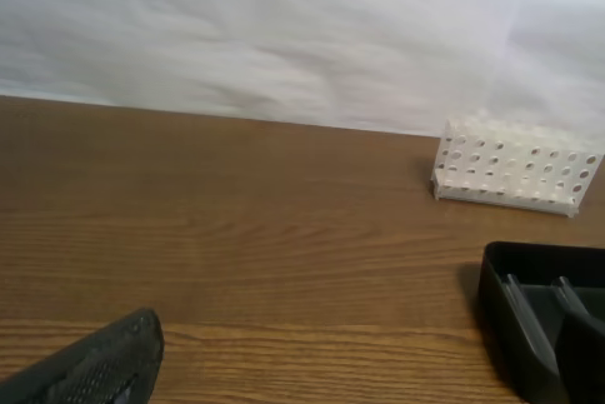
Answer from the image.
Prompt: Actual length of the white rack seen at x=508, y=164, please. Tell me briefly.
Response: It's about 0.19 m long.

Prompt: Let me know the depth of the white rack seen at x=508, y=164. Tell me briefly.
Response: Close to 0.48 m.

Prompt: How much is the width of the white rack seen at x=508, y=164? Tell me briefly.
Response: Probably around 0.10 m.

